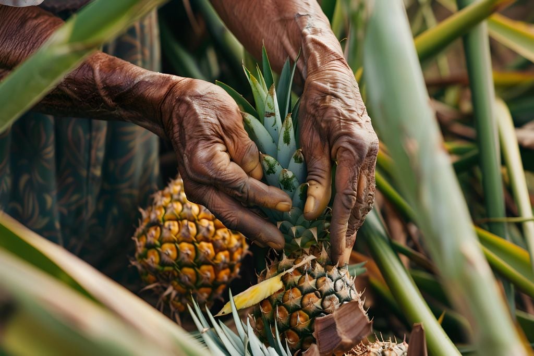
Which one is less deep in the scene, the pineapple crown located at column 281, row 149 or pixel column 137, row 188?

the pineapple crown located at column 281, row 149

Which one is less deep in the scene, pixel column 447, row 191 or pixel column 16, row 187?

pixel column 447, row 191

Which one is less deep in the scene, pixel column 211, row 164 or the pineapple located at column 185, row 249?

pixel column 211, row 164

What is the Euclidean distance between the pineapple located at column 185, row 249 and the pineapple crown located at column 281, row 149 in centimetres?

20 centimetres

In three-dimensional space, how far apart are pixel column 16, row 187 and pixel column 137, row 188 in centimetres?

12 centimetres

